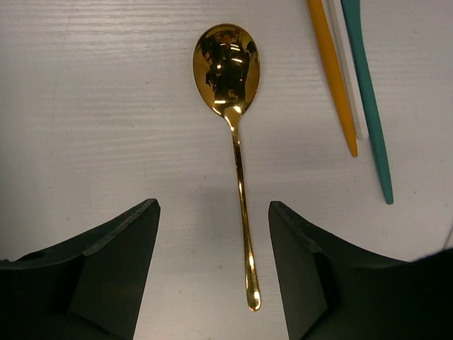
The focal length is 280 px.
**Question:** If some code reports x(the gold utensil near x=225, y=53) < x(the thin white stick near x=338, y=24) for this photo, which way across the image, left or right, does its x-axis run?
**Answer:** right

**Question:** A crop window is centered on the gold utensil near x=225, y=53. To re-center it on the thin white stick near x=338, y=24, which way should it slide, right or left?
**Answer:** right

